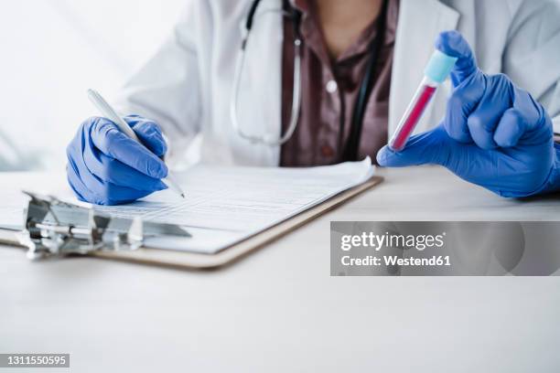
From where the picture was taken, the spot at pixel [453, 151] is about fifty-eight centimetres away.
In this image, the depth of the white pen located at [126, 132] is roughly sixty centimetres.
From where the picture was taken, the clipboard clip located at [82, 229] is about forty-six centimetres away.
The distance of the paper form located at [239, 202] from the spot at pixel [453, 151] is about twenty centimetres.
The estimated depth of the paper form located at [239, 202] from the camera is fifty-seven centimetres.
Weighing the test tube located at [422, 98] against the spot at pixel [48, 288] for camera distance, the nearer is the spot at pixel [48, 288].
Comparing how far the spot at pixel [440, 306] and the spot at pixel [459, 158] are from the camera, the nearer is the spot at pixel [440, 306].
